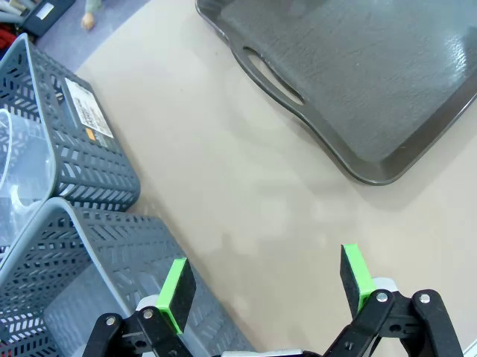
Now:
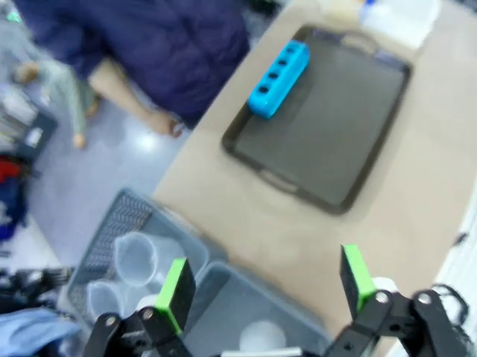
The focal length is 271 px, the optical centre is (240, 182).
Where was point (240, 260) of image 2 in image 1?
[158, 201]
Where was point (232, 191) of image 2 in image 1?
[187, 77]
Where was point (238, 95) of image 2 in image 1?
out of view
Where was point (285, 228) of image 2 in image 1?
[253, 171]
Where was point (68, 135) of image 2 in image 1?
[80, 14]
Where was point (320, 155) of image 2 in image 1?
[366, 63]
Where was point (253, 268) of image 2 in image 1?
[175, 222]
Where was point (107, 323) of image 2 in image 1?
on the gripper
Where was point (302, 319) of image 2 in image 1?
out of view
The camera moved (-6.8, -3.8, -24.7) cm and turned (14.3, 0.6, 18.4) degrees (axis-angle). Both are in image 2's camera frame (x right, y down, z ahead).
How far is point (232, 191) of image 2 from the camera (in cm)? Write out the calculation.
Match in image 1: (187, 77)
Lens distortion: too large to triangulate
Depth by eye ~ 54.2 cm
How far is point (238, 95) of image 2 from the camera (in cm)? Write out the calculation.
Match in image 1: out of view, so can't triangulate
Depth by eye ~ 59.6 cm
